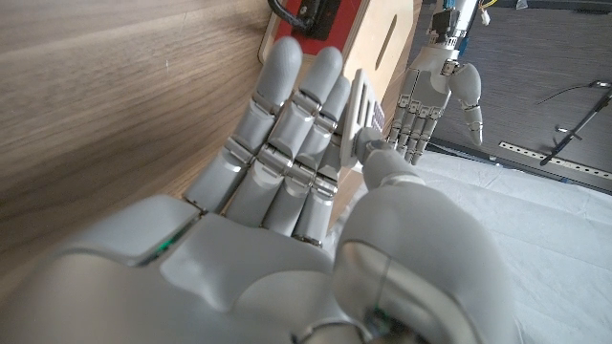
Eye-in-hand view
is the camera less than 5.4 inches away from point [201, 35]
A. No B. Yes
A. No
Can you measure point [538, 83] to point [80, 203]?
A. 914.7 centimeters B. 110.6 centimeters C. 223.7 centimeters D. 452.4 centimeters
C. 223.7 centimeters
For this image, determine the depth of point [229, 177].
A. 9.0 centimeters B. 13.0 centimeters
A. 9.0 centimeters
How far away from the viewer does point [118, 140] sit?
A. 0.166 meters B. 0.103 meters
A. 0.166 meters
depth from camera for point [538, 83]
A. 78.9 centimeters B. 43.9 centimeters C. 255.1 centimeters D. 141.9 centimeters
D. 141.9 centimeters
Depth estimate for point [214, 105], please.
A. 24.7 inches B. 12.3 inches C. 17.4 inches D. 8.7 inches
D. 8.7 inches
